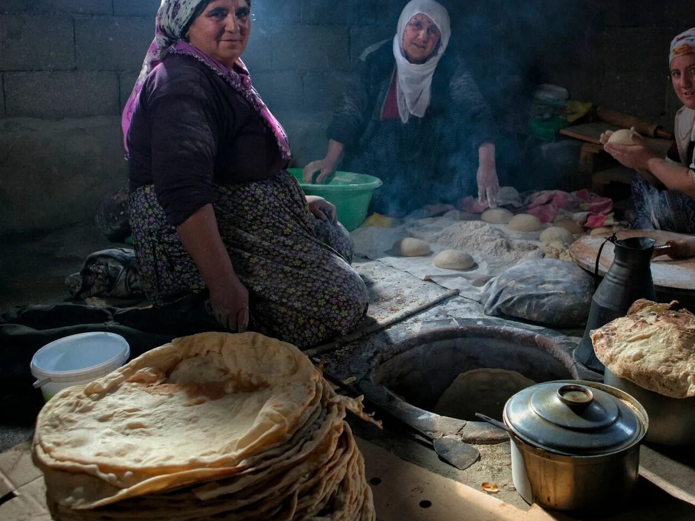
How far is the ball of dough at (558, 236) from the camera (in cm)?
423.0
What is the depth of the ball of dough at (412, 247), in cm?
410.5
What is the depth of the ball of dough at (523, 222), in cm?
455.5
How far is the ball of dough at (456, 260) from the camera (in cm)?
382.4
